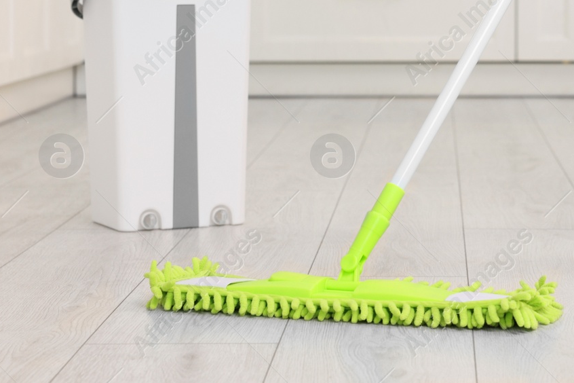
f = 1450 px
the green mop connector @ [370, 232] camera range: 62 inches
